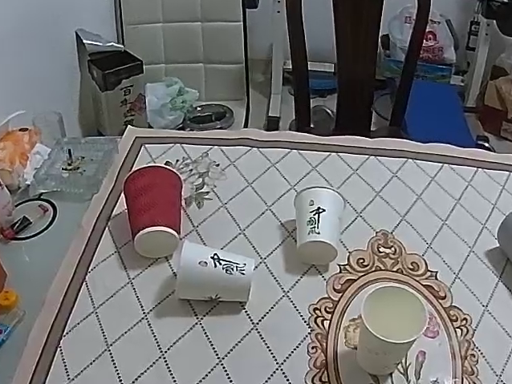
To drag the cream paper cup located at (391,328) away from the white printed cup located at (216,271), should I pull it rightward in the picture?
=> Yes
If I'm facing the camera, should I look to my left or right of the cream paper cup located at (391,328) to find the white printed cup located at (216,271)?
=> Right
